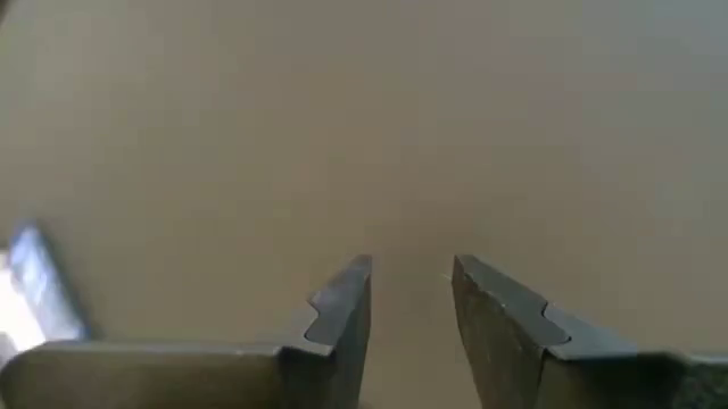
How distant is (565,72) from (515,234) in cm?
8.2

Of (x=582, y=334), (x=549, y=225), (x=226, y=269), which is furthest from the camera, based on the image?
(x=226, y=269)

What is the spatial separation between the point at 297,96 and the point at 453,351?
0.150 m

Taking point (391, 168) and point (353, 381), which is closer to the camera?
point (353, 381)

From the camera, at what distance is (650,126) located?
16.8cm

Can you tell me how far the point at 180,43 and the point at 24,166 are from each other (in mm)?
118

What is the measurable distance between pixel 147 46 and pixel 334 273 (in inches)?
6.54

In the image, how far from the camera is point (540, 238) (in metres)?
0.173

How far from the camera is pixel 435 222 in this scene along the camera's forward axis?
0.589ft

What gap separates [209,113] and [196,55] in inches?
1.35

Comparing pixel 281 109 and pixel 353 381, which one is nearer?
pixel 353 381

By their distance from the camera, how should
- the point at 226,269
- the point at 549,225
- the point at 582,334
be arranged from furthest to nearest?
the point at 226,269
the point at 549,225
the point at 582,334

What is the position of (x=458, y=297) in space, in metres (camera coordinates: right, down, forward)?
(0.024, 0.023, 0.096)

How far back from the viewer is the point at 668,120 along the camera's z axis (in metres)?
0.167

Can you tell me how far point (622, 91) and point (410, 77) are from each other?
10.0 cm

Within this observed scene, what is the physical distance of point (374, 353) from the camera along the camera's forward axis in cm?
18.0

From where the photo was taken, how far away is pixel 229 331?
191 millimetres

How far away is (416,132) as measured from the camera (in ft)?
0.600

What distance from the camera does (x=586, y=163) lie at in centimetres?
17.1

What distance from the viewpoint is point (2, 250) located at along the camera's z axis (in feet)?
0.694

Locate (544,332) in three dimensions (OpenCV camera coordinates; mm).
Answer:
(29, 21, 61)

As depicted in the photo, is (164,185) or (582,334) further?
(164,185)

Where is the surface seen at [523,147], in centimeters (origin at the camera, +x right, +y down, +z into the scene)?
(7.5, -2.9, 17.6)
